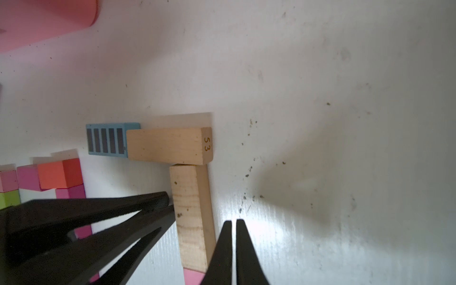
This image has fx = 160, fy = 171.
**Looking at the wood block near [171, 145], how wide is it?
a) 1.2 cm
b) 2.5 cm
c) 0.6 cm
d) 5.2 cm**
b)

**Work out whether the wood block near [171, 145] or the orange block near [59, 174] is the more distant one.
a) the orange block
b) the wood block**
a)

